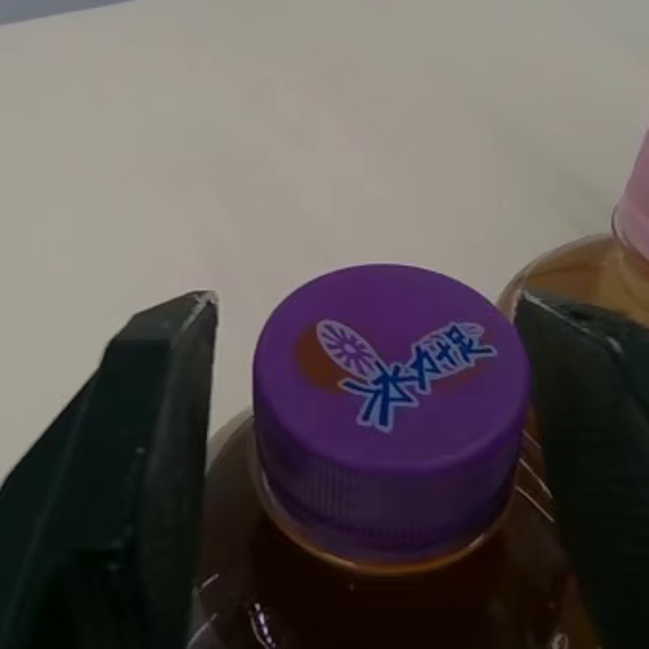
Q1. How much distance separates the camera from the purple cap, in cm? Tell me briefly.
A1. Estimated at 7.5 centimetres.

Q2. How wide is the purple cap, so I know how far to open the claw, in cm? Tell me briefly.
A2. 2.6 centimetres, roughly.

